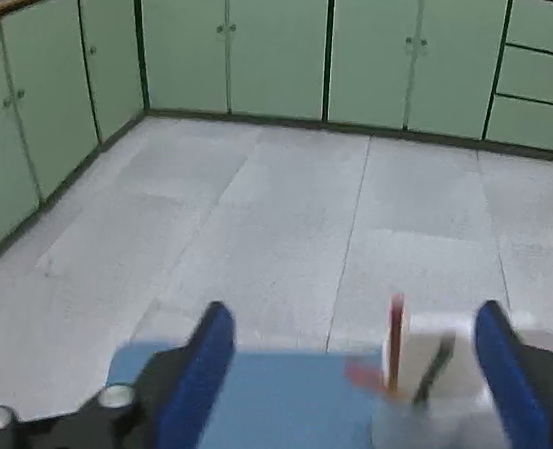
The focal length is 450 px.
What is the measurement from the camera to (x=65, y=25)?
1461 millimetres

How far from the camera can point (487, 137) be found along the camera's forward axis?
182.5cm

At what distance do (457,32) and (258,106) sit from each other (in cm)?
96.8

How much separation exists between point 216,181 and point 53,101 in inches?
28.49

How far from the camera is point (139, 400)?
0.286 ft

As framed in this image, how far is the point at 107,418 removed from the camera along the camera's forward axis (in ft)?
0.263

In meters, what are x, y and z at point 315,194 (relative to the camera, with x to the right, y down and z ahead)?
(0.141, -0.108, 1.620)

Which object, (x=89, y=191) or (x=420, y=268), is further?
(x=89, y=191)

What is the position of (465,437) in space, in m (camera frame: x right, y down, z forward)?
(0.152, 0.185, 0.322)

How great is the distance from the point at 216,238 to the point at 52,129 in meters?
0.788

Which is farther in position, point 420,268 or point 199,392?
point 420,268

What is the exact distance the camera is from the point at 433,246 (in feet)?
4.463

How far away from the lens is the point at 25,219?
1523 mm

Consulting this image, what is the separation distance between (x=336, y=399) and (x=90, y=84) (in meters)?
1.731

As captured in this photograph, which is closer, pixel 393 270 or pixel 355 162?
pixel 393 270

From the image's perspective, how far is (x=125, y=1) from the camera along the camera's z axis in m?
1.800

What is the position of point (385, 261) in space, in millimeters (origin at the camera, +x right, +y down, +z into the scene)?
(328, 114, 1322)

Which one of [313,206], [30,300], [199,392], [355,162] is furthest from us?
[355,162]

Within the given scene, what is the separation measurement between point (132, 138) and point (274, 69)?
0.748 m

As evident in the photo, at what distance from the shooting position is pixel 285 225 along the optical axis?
4.831ft

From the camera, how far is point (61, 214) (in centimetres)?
155.4

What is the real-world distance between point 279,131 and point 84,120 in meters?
0.897

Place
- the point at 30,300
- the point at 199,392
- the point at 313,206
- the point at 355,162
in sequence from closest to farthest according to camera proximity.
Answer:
the point at 199,392 → the point at 30,300 → the point at 313,206 → the point at 355,162
